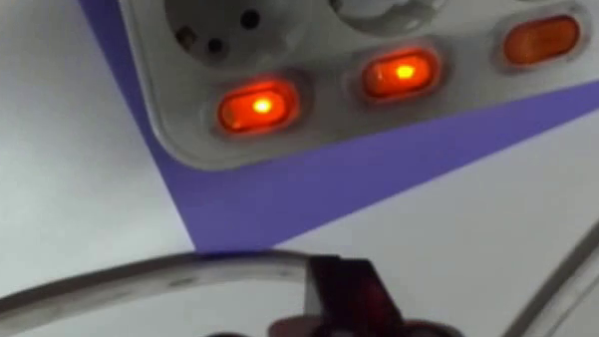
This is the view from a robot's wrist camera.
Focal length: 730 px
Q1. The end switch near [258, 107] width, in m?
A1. About 0.014 metres

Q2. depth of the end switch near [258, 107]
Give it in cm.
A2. About 20.5 centimetres

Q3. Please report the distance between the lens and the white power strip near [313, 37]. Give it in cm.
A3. About 20.0 centimetres

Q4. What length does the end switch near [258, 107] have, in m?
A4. About 0.024 metres

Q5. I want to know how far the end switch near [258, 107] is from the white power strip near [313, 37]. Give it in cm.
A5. About 2.4 centimetres

